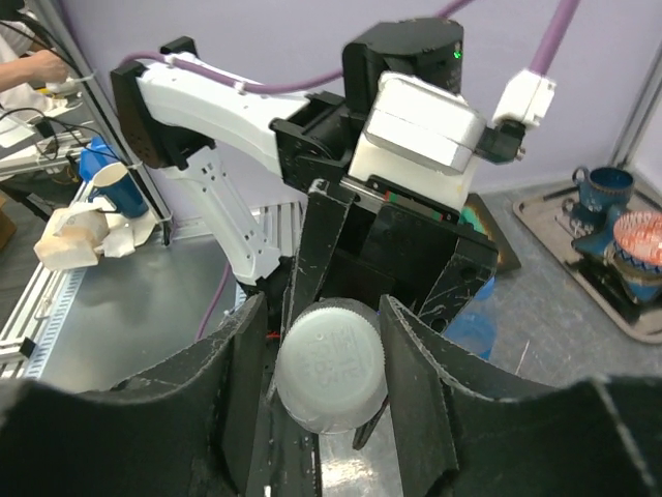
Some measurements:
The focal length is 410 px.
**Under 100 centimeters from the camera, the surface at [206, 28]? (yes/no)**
yes

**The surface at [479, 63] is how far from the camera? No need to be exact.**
~72 centimeters

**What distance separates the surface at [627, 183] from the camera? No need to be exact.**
~73 centimeters

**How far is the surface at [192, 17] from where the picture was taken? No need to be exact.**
~63 centimeters

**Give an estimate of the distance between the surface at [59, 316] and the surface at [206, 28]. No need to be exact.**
~60 centimeters

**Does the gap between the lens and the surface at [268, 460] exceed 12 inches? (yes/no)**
yes

